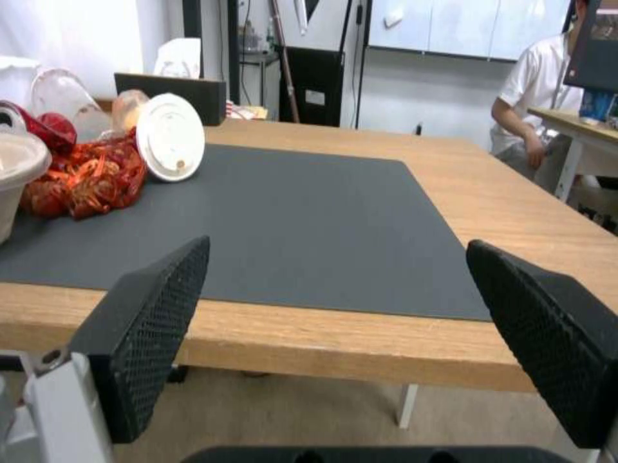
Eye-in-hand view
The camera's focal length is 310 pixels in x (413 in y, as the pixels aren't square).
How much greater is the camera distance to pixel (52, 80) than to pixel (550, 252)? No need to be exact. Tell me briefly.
The extra depth of pixel (52, 80) over pixel (550, 252) is 190 mm.
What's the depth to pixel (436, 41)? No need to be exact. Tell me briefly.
The depth of pixel (436, 41) is 2270 mm.
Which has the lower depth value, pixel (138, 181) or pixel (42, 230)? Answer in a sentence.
From the camera's viewpoint, the closer of pixel (138, 181) and pixel (42, 230) is pixel (42, 230).
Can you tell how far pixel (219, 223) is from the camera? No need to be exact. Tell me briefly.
Pixel (219, 223) sits 361 mm from the camera.
